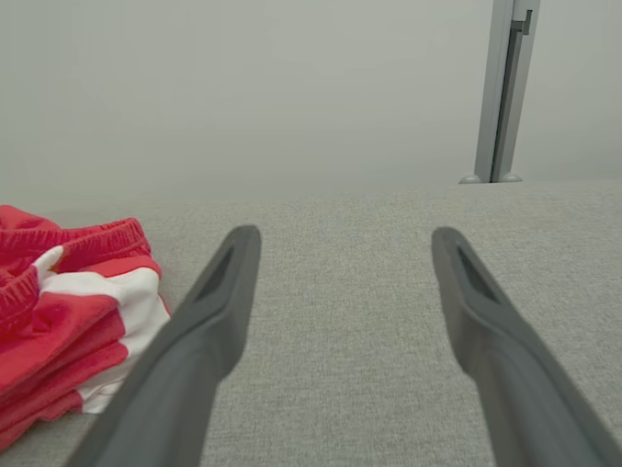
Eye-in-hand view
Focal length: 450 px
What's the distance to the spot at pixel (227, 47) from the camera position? Estimated at 68.1 centimeters.
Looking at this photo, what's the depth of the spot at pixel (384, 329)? Somewhere near 27.4 centimeters.
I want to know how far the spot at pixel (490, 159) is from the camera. Roughly 74.8 centimeters.
